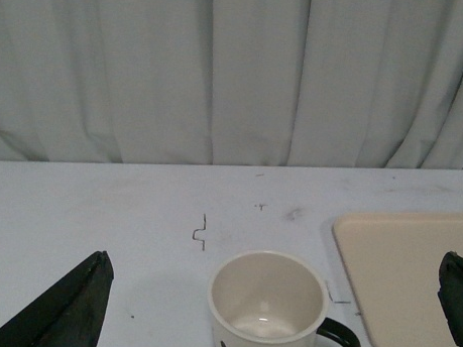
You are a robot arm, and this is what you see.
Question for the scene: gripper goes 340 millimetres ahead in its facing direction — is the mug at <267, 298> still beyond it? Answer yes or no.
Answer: No
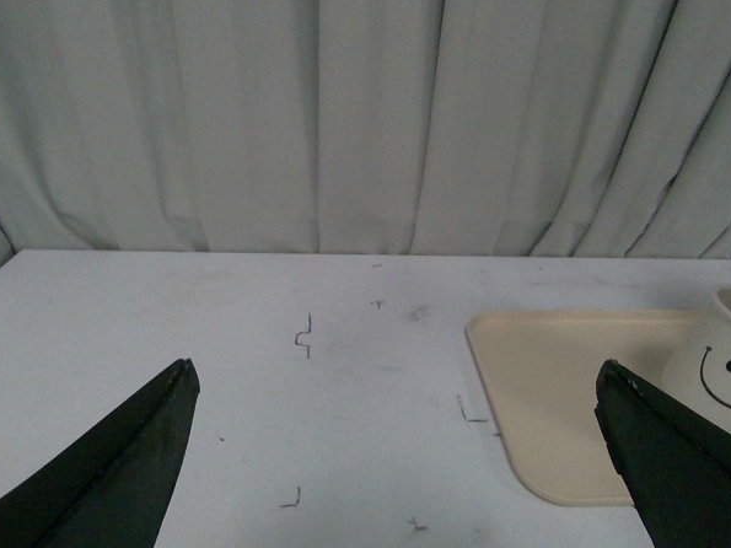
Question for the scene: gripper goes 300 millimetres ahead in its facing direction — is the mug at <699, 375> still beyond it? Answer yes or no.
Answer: No
